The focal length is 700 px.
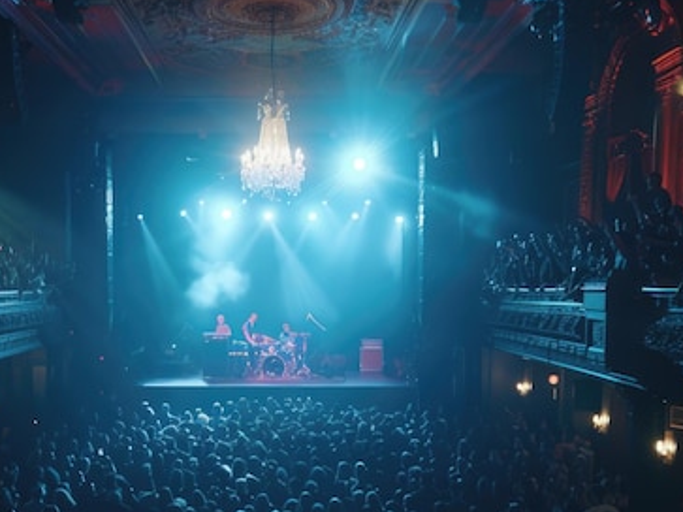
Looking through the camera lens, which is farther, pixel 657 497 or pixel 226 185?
pixel 226 185

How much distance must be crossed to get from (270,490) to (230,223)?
18.5 meters

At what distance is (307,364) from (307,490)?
14205 millimetres

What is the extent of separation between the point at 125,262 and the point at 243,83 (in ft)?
26.7

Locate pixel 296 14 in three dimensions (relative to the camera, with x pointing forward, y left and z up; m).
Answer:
(12.87, 0.84, 4.29)

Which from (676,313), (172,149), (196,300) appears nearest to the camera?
(676,313)

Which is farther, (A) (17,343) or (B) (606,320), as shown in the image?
(A) (17,343)

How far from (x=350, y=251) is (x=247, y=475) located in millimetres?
18462

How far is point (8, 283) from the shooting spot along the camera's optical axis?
1310cm

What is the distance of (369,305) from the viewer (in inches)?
1053

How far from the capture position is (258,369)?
21.9 m

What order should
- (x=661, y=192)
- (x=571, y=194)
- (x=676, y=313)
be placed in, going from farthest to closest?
(x=571, y=194), (x=661, y=192), (x=676, y=313)

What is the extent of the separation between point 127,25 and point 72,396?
874 cm

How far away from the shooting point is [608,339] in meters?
9.00

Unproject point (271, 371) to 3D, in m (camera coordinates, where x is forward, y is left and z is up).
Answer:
(21.25, 2.15, -3.55)

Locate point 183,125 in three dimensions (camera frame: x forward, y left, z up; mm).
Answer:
(18912, 4282, 3510)

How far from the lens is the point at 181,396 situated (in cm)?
1796

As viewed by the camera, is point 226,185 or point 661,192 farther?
point 226,185

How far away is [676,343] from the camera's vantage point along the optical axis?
8194 mm

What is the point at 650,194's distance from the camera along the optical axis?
9991 millimetres

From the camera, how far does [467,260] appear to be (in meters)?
17.5

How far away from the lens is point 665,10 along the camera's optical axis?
13072mm

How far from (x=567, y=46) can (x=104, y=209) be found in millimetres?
12251
